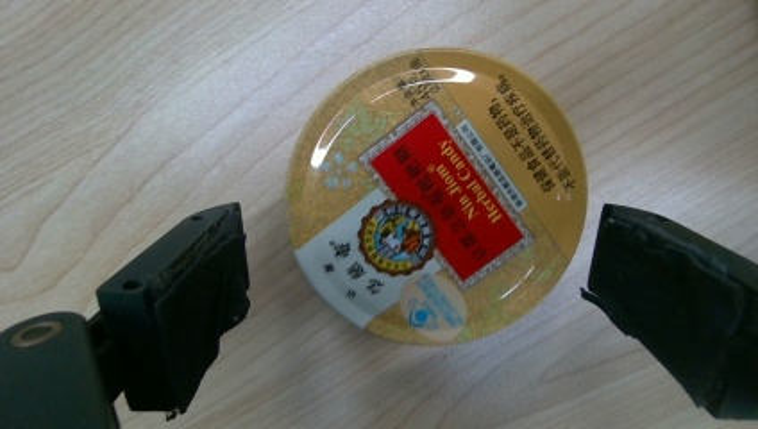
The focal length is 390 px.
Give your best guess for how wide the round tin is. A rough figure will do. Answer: Approximately 7 centimetres.
